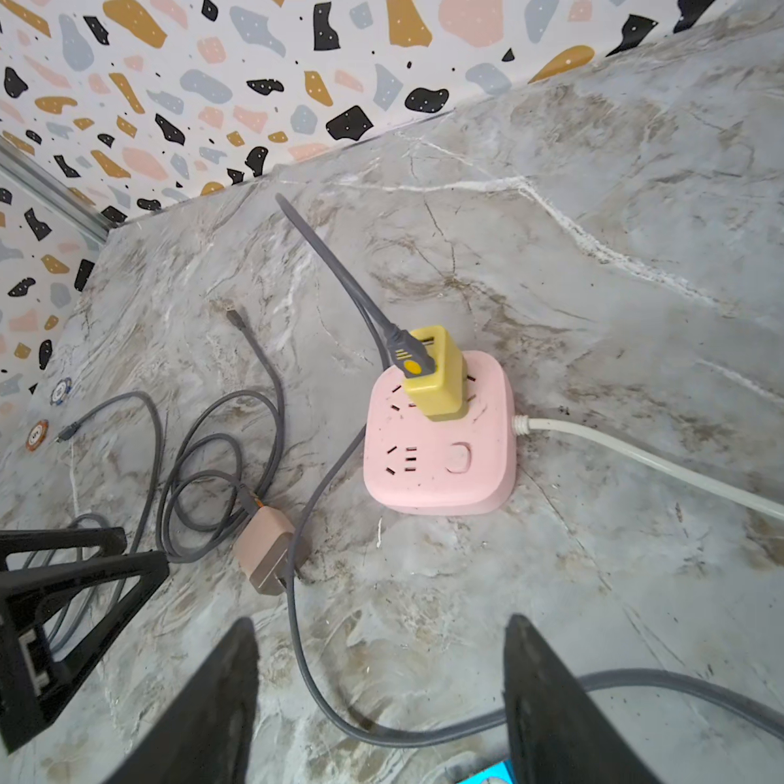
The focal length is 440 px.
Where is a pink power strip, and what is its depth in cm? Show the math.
Position in the image: (436, 466)
Endpoints: (366, 433), (513, 433)
Size in the image = 513 - 366 = 147 px
Physical size ≈ 9.8 cm
Depth = focal length · physical size / size in the image = 440 · 9.8 / 147 = 29.3 cm
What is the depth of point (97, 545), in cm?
27.0
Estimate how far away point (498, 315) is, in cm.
33.0
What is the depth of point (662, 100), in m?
0.338
